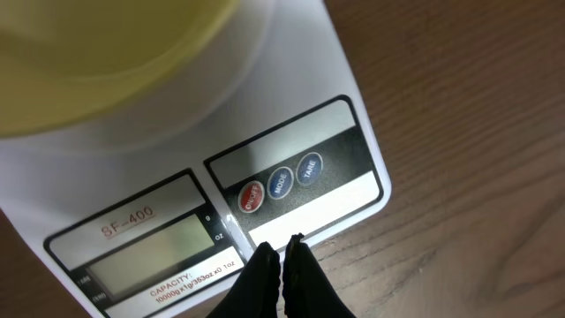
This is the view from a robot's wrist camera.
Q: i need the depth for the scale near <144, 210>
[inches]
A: 4.7 inches
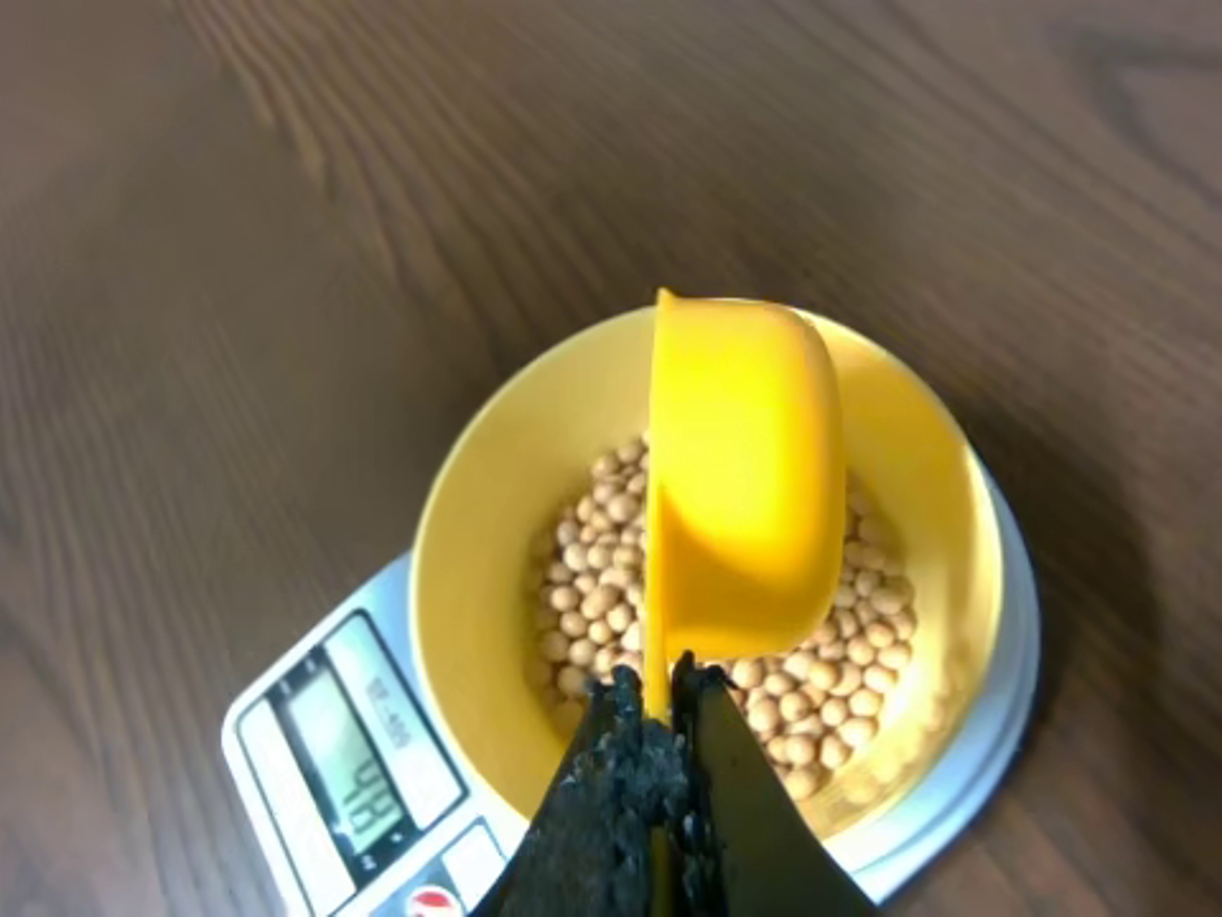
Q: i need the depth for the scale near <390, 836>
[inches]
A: 8.6 inches
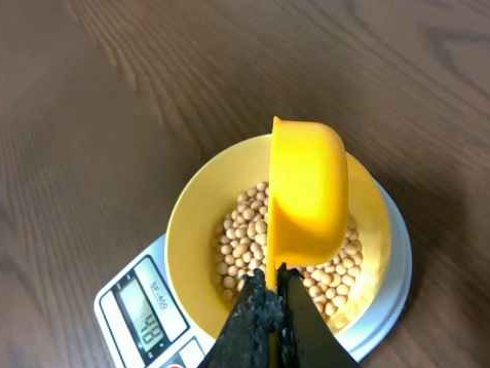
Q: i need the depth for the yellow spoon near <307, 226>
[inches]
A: 4.2 inches
